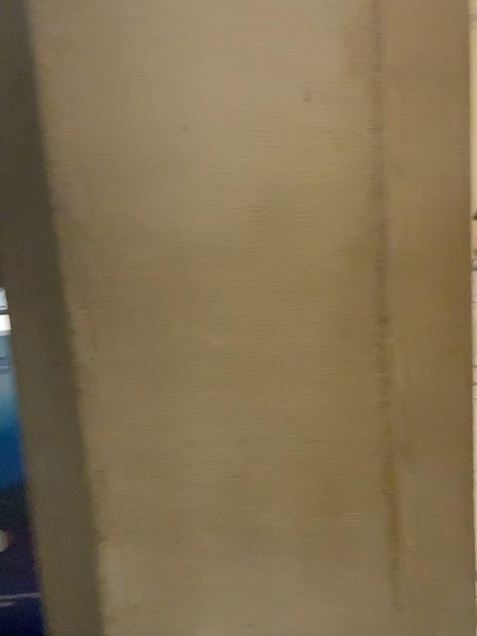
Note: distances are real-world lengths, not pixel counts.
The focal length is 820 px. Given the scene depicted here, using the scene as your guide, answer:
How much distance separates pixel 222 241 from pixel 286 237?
11 cm

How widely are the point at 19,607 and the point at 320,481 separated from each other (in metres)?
1.84

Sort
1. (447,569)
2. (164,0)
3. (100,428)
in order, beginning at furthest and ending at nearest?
(447,569)
(100,428)
(164,0)

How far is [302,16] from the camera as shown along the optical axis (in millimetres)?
1286

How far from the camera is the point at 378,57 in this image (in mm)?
1486

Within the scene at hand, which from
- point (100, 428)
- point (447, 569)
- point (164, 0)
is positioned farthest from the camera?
point (447, 569)

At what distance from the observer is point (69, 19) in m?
1.30

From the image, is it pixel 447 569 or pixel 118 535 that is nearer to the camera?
pixel 118 535

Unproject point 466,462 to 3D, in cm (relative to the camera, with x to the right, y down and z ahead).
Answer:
(46, 29, 161)

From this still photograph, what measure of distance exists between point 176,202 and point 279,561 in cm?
65

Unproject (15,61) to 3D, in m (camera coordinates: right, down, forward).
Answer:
(-0.40, -0.46, 1.53)

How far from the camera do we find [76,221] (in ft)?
4.40

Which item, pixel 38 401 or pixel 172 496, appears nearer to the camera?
pixel 172 496

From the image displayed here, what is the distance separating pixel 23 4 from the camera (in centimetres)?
149

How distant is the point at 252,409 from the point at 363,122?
0.50 meters

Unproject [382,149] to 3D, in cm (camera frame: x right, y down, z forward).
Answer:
(26, -30, 150)

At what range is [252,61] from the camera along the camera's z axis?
1.30m

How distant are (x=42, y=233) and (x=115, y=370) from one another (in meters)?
0.36

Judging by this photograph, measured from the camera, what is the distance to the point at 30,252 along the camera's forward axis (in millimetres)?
1584

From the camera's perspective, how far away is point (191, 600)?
143cm

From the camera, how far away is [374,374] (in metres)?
1.37

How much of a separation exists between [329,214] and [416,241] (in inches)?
11.2

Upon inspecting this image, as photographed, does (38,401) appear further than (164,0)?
Yes
